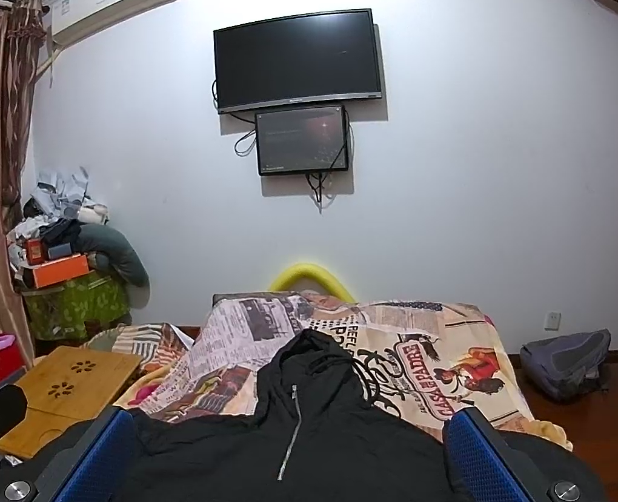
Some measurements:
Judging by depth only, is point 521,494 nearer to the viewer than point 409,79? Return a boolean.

True

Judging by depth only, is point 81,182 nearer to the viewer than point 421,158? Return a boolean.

False

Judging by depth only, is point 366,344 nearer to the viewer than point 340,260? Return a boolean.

True

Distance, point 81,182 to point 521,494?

Approx. 2.20 metres.

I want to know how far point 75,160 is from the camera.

Approx. 1.78 metres.

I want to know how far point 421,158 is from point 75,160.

Approx. 1.79 metres.

